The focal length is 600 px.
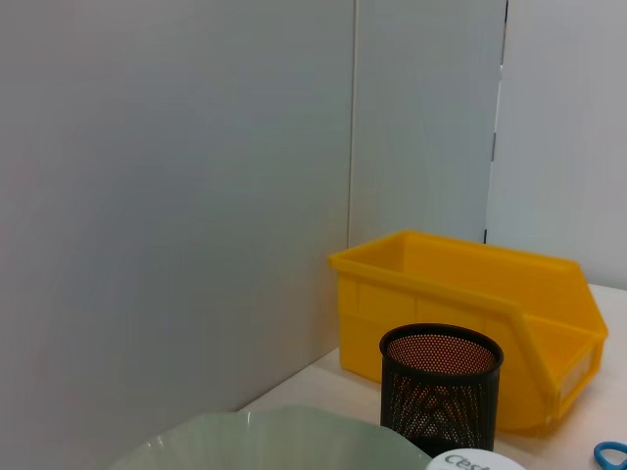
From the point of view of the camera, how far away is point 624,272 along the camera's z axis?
33.33 inches

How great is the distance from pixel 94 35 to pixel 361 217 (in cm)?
35.8

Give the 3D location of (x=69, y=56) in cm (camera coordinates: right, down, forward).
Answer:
(-13.9, -10.6, 35.1)

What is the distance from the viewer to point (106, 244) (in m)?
0.393

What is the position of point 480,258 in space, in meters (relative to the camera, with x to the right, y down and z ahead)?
(0.174, 0.020, 0.602)

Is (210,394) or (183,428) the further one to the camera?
(210,394)

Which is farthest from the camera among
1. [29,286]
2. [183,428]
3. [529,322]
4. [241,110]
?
[529,322]

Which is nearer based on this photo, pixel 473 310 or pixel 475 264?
pixel 473 310

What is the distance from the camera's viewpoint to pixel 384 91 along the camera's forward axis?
25.28 inches

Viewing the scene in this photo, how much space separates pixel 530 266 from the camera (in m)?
0.570

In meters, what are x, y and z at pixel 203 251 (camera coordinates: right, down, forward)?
(-0.081, 0.010, 0.465)

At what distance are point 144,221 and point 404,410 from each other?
0.712 feet

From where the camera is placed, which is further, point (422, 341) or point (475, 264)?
point (475, 264)

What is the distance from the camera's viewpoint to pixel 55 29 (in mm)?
341

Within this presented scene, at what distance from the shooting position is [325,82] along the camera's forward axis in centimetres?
55.5

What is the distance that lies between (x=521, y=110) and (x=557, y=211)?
15.8cm

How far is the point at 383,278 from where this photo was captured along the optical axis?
52.9 centimetres

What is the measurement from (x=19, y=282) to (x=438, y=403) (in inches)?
10.48

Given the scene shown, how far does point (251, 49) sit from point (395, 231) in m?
0.322

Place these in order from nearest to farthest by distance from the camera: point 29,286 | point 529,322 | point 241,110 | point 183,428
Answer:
point 29,286 < point 183,428 < point 241,110 < point 529,322

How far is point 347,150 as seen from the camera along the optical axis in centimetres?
60.4

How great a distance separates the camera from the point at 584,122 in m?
0.842
